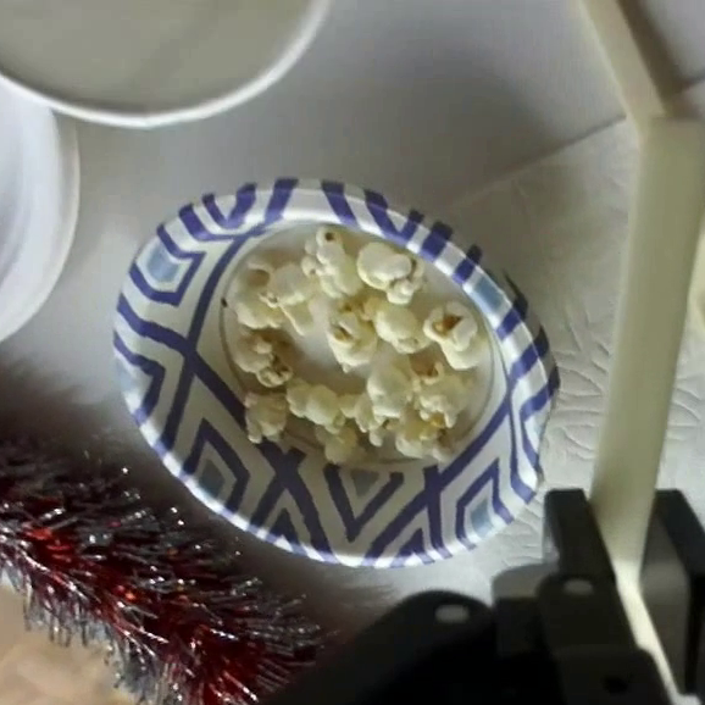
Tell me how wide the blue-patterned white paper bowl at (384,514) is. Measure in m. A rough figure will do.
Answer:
~0.15 m
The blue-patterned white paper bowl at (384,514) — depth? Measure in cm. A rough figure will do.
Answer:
~34 cm
